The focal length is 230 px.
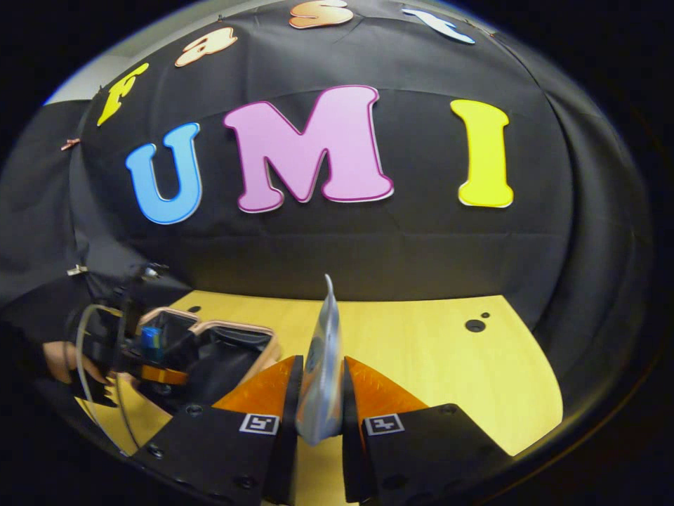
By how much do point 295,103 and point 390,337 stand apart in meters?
0.657

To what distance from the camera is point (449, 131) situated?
1.296ft

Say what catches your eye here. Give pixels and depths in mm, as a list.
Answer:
- tube [321,372]: 96 mm

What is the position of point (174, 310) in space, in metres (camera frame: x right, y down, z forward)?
(-0.480, 0.195, 0.520)

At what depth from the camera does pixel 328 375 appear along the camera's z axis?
9.4cm

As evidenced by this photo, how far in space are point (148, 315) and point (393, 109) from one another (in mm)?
914

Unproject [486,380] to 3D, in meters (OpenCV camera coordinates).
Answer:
(0.303, 0.276, 0.298)

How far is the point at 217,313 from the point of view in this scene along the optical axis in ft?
2.107

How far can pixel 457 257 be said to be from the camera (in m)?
0.535

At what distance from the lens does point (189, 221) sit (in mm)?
546

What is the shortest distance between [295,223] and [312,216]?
51 mm

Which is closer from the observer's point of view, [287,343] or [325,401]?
[325,401]

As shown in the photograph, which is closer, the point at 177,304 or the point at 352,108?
the point at 352,108

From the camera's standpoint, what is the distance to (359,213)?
19.91 inches

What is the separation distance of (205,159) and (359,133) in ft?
1.273

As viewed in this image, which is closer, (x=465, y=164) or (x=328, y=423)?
(x=328, y=423)

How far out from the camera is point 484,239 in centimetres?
49.8

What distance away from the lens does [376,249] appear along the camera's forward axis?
21.76 inches
